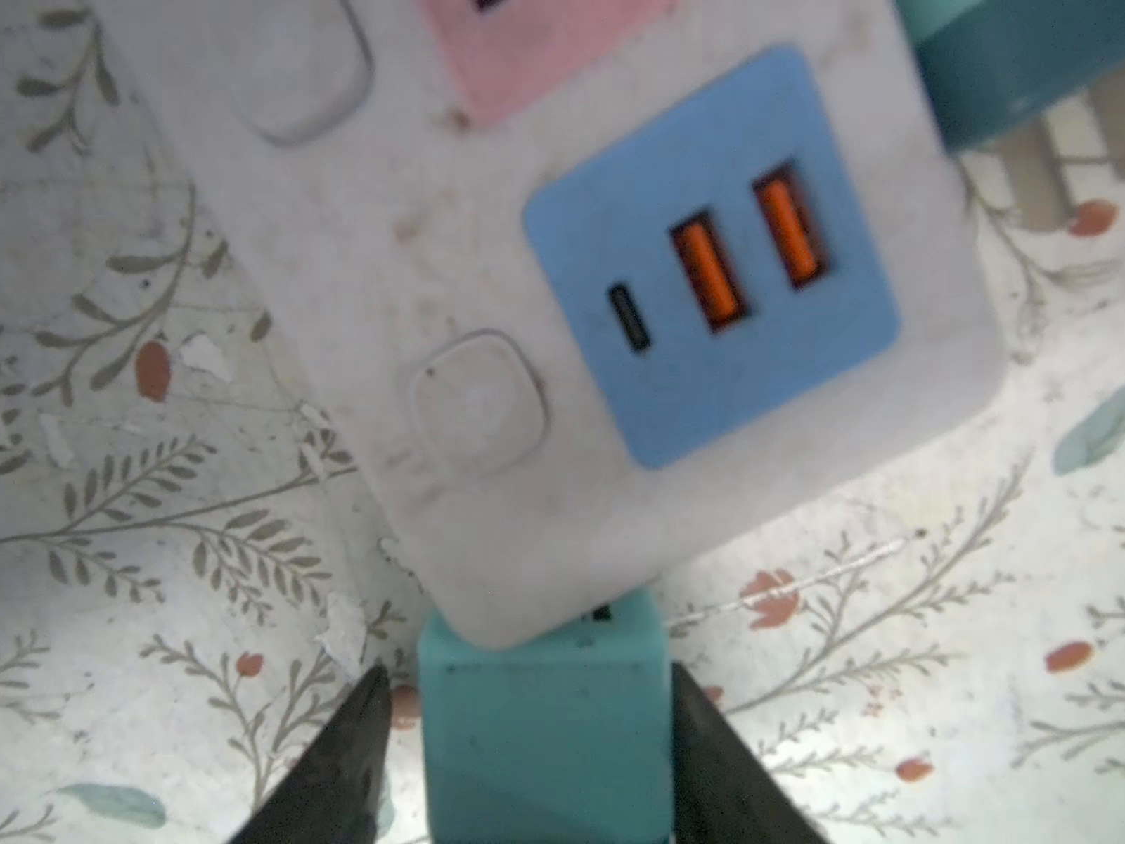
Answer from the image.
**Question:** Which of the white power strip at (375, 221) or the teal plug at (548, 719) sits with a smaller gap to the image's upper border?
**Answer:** the white power strip

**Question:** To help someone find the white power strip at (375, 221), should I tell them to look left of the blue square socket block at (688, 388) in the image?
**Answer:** yes

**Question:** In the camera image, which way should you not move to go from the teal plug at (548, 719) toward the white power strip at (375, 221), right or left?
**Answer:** right

